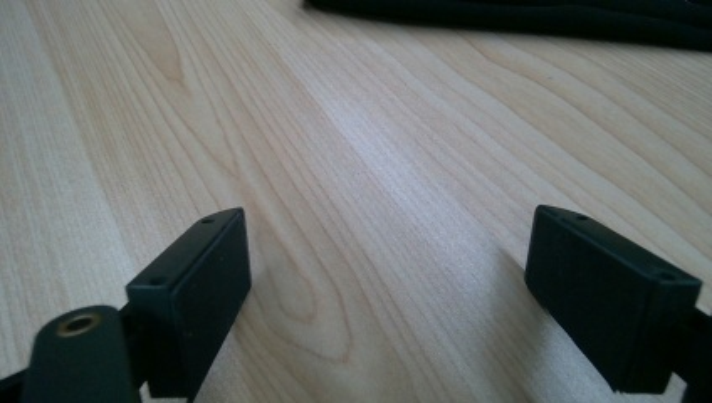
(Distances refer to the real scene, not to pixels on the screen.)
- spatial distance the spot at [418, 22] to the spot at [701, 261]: 130 millimetres
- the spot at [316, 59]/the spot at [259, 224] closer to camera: the spot at [259, 224]
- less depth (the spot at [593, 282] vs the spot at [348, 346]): the spot at [593, 282]
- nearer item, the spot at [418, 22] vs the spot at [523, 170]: the spot at [523, 170]
